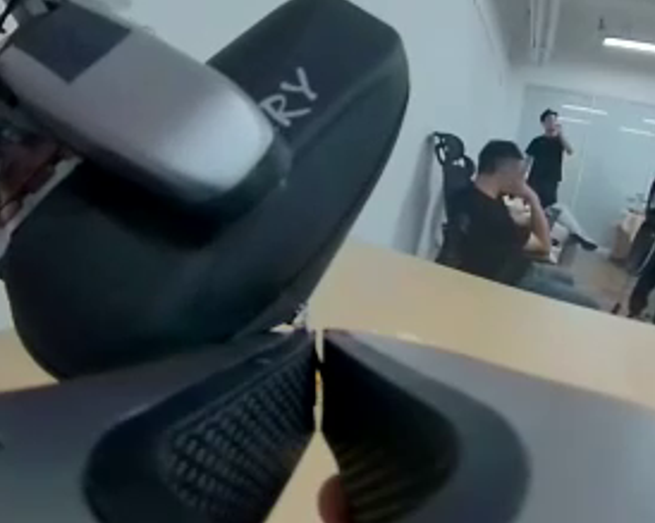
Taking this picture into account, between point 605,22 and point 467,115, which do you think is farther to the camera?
point 605,22

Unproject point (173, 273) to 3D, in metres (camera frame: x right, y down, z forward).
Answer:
(-0.039, 0.004, 0.090)

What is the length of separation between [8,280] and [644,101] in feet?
17.406

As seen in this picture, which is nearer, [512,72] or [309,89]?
[309,89]

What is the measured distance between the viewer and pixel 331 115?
101mm

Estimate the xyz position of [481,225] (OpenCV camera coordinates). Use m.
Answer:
(0.704, -0.139, 1.591)

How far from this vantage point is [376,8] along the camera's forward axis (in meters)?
0.883

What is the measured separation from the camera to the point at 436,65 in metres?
1.492

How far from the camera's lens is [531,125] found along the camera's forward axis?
12.798ft

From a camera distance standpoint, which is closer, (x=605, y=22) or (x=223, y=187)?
(x=223, y=187)

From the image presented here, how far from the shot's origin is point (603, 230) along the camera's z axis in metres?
3.844

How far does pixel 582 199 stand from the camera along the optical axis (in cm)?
386.9

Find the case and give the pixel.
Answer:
[285,158]

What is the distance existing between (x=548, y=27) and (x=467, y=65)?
2.065 m

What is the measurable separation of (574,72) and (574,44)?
37.5 cm

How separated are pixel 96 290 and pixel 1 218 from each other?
0.087m

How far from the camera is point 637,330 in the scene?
2.391 ft

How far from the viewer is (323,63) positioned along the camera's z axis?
0.101 metres
